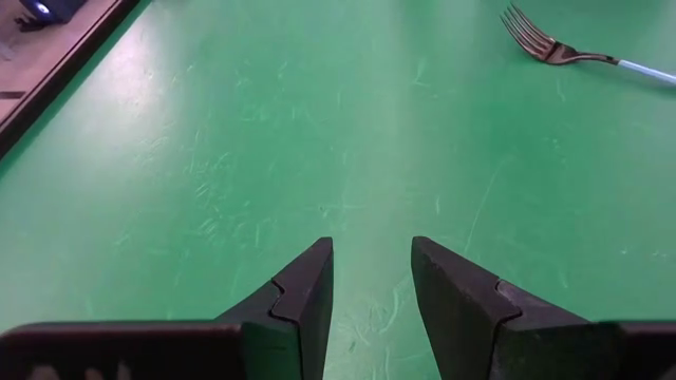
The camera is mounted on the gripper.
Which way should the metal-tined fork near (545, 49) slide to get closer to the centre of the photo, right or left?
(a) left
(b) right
a
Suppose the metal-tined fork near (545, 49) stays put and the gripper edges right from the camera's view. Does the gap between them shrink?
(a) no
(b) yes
b
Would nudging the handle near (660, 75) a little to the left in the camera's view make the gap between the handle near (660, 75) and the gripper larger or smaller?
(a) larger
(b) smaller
b
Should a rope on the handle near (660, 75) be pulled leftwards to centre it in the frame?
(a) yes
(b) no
a
